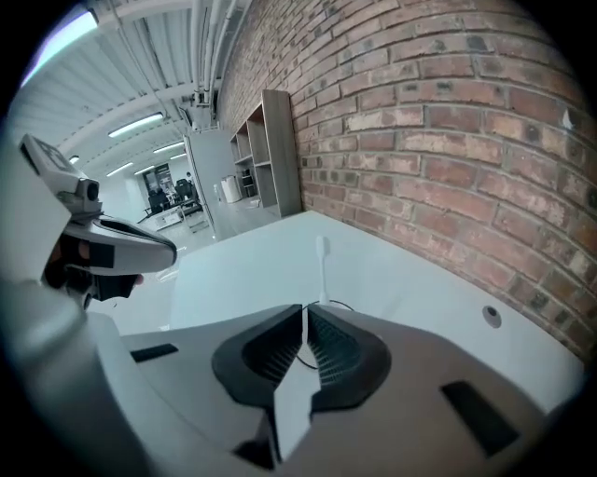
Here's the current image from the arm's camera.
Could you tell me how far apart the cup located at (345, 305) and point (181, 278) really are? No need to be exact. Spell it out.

Four hundred fifty-five millimetres

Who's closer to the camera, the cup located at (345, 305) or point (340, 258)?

The cup located at (345, 305)

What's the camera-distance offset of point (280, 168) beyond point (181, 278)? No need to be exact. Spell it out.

Two hundred fifty millimetres

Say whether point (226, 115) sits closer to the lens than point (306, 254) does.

No

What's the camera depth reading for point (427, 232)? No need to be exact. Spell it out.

Two hundred seventy-nine millimetres

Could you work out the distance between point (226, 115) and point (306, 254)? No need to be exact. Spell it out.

Two thousand four hundred thirty-one millimetres

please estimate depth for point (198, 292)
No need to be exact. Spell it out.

Two hundred ninety-nine millimetres

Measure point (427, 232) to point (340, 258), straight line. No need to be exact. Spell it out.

Two hundred thirty-one millimetres

